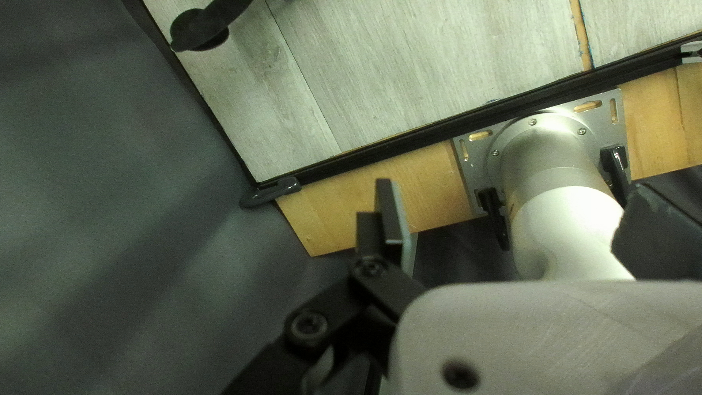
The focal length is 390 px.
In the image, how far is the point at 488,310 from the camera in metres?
0.075

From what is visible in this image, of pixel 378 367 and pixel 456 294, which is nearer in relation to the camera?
pixel 456 294

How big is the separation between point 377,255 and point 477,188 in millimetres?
465

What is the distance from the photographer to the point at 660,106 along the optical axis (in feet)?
1.449

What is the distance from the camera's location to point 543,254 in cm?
29.9

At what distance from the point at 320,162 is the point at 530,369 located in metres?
0.526

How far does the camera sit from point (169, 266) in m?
0.477

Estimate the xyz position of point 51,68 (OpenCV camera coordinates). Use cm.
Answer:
(-33.0, -14.3, 43.6)

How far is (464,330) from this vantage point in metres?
0.072

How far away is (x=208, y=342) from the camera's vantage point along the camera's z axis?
0.482 meters

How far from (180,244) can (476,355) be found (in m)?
0.490

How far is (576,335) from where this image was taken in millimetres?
70

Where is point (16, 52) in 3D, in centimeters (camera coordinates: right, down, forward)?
(-34.9, -15.2, 41.2)

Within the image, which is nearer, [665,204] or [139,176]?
[665,204]

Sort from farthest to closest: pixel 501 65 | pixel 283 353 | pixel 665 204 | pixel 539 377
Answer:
pixel 501 65, pixel 665 204, pixel 283 353, pixel 539 377

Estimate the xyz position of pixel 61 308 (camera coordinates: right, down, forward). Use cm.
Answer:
(-27.3, 10.5, 37.3)

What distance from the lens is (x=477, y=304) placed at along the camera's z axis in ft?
0.252

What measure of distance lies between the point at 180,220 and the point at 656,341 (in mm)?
517

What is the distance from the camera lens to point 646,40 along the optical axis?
1.341 ft

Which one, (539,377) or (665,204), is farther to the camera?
(665,204)

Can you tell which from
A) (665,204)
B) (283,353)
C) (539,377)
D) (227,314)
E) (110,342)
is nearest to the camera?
(539,377)

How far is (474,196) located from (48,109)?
521mm

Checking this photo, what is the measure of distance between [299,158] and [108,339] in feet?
1.065
